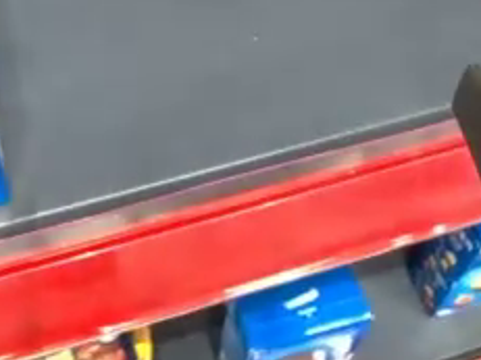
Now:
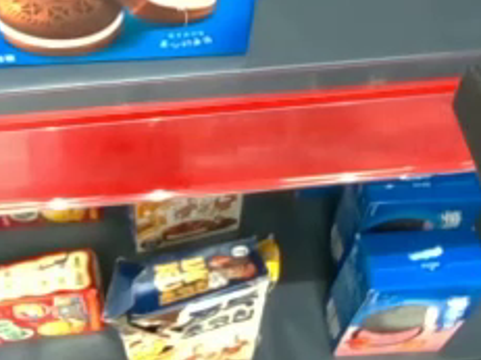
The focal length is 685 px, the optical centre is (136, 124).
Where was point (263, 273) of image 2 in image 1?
[133, 359]
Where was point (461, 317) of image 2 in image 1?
[348, 352]
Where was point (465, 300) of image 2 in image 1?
[348, 338]
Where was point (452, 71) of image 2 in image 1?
[245, 185]
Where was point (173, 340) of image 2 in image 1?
out of view
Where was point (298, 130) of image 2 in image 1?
[79, 284]
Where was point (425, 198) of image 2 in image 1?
hidden
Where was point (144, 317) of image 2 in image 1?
out of view
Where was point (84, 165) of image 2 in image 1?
out of view
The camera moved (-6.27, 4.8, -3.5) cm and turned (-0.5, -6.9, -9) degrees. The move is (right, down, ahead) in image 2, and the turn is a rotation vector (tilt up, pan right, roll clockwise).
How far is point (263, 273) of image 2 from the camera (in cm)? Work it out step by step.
Same point in image 1: (133, 359)
Lens distortion: small
Without the rotation = (133, 359) rotated by (0.5, 6.9, 9) degrees = (179, 356)
Disparity in x = 179 - 263 = -84 px
Pixels from centre = 179 - 136 = 43 px
Depth = (focal length * move right - pixels from centre * move ahead) / disparity = (685 * (-6.27) - 43 * (-3.5)) / (-84) = (-4294.95 - (-150.5)) / (-84) = -4144.45 / (-84) = 49.3 cm
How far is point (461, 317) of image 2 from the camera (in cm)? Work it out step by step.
Same point in image 1: (348, 352)
Lens distortion: small
Without the rotation = (348, 352) rotated by (0.5, 6.9, 9) degrees = (401, 393)
Disparity in y = 393 - 317 = 76 px
Pixels from centre = 393 - 124 = 269 px
Depth = (focal length * move down - pixels from centre * move ahead) / disparity = (685 * 4.8 - 269 * (-3.5)) / 76 = (3288 - (-941.5)) / 76 = 4229.5 / 76 = 55.7 cm
